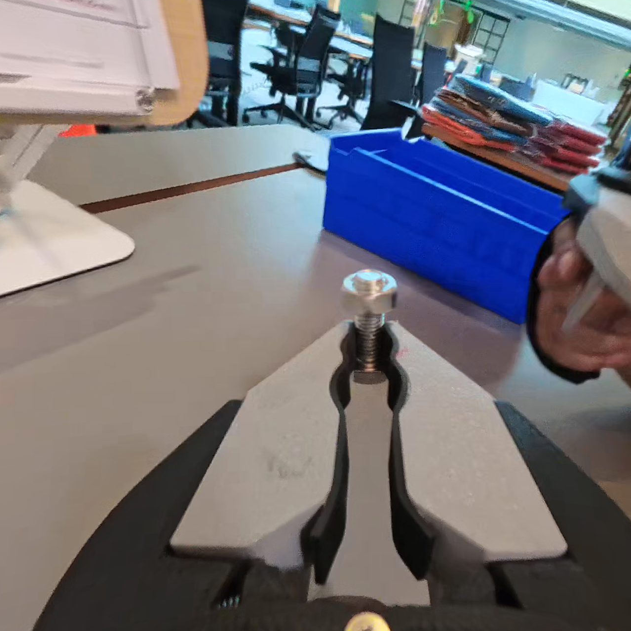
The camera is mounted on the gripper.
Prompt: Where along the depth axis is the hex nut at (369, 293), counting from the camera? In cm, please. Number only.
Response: 11.8

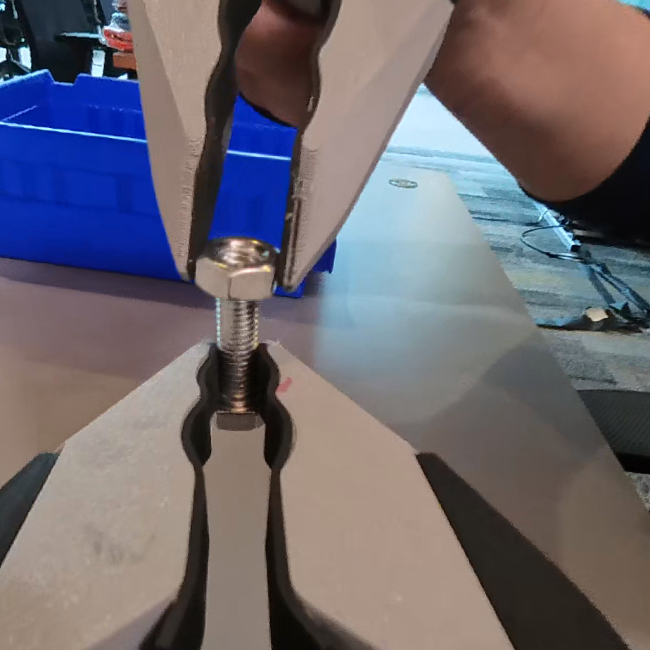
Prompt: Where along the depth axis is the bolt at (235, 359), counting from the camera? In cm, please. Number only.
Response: 12.9

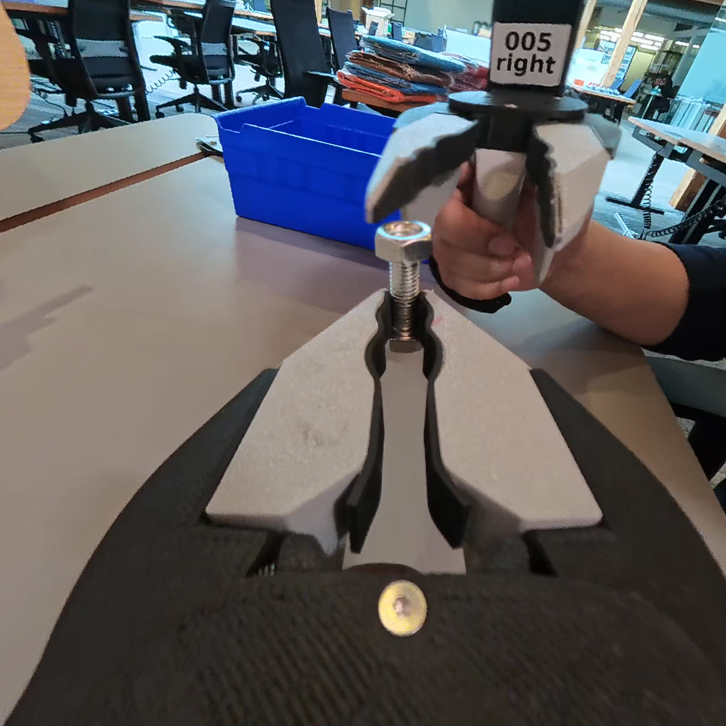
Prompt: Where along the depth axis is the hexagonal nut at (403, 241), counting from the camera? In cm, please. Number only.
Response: 11.2

